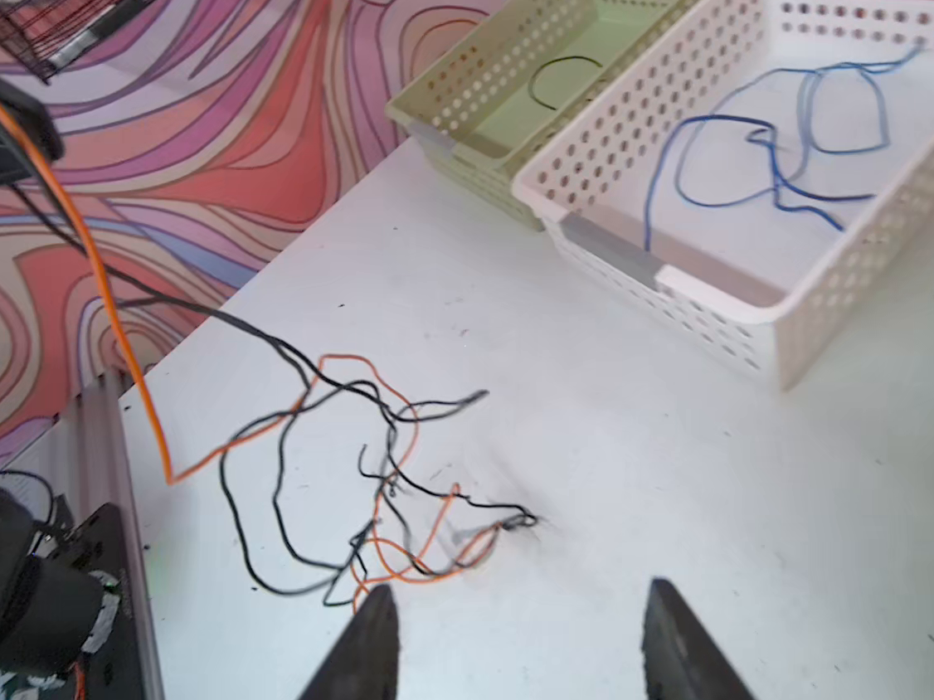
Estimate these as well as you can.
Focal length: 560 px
Keeping the grey strip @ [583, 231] still, would the gripper need to go left to be in line with it?
no
Would the white basket @ [750, 277] be too far for the gripper if its fingertips can move just 500mm?
no
